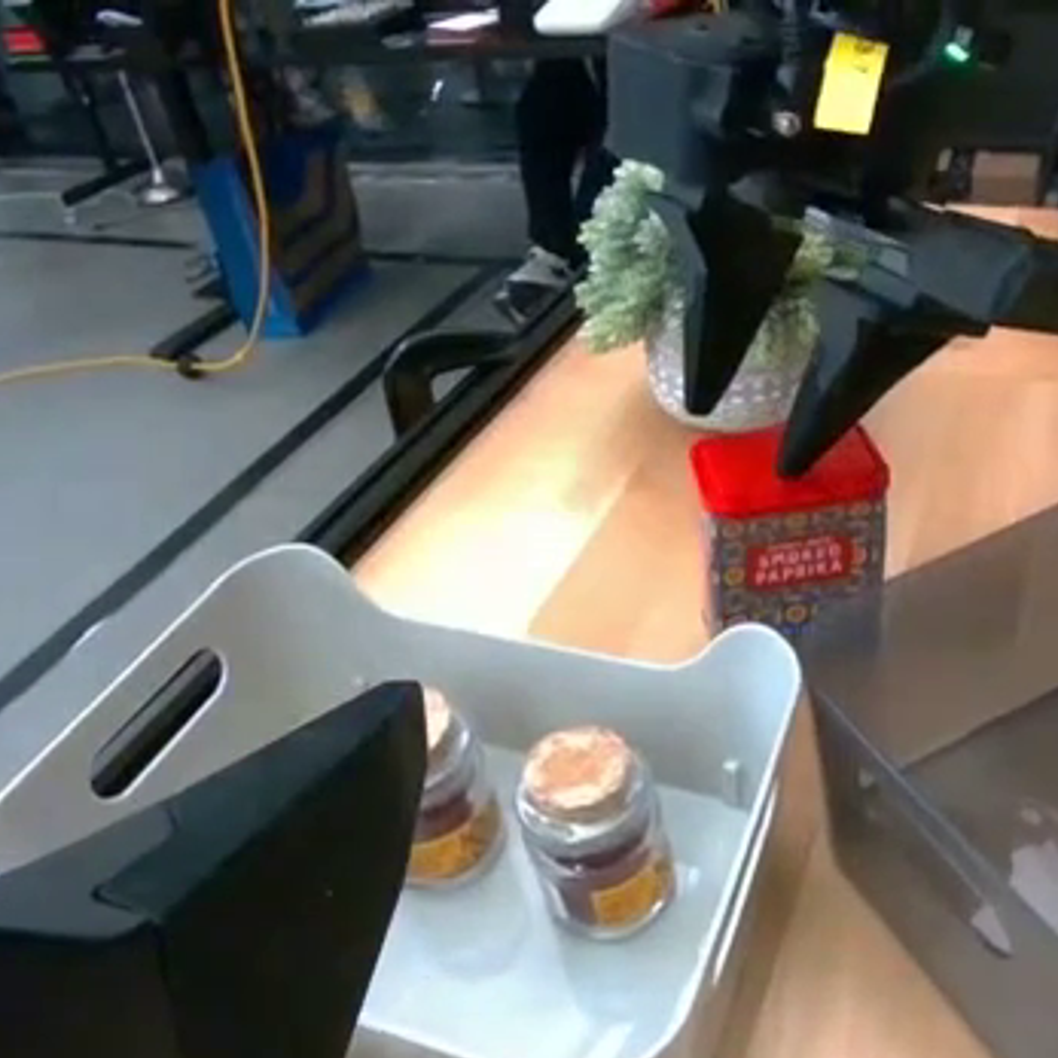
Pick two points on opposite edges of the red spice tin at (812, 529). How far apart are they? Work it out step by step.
Physical span ≈ 6.2 cm
Edge pixels: (709, 543), (884, 521)
Span in the image = sqrt((884 - 709)^2 + (543 - 521)^2) = 176 px
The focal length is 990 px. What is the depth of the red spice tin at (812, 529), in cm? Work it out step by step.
Depth = focal length * physical span / span in the image = 990 * 6.2 / 176 = 34.9 cm
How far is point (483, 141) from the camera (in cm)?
357.2
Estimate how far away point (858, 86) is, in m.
0.251
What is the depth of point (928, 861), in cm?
24.4
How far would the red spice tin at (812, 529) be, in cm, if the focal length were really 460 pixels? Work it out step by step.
Depth = focal length * physical span / span in the image = 460 * 6.2 / 176 = 16.2 cm
